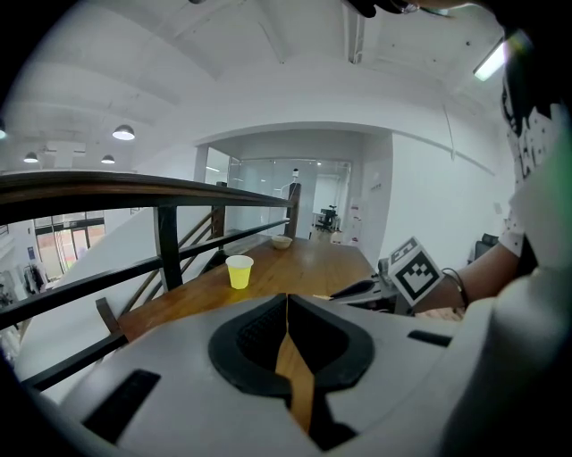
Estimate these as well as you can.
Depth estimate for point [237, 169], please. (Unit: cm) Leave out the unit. 407.7
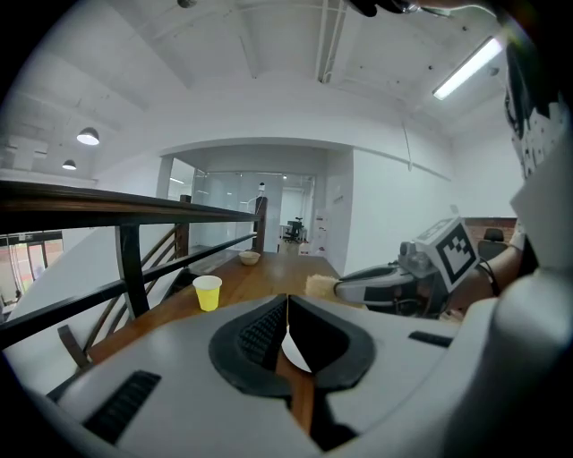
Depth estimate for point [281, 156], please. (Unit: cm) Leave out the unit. 340.5
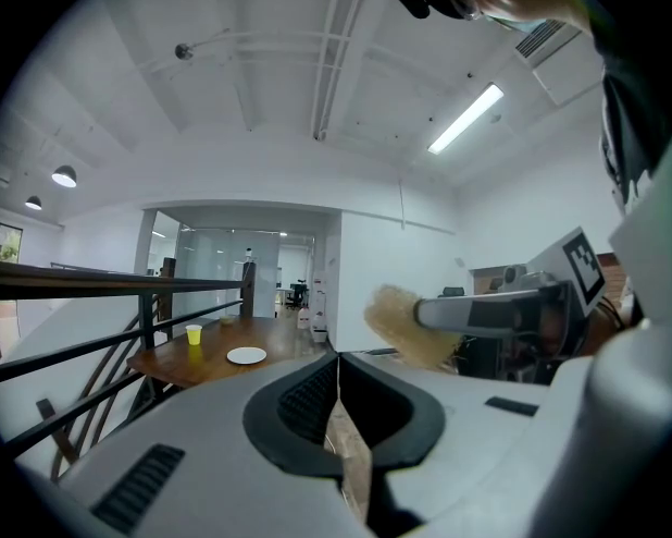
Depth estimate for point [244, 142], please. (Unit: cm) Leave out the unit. 210.6
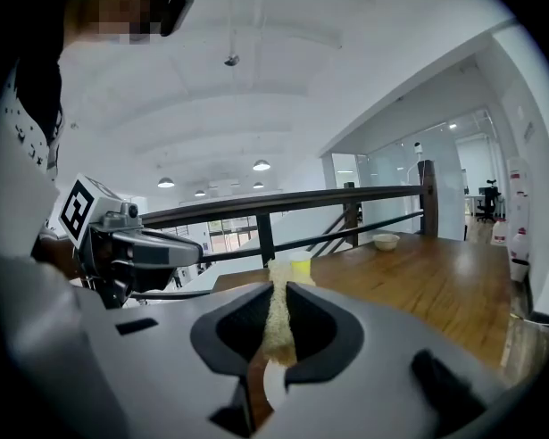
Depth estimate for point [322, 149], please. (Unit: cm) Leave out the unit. 267.4
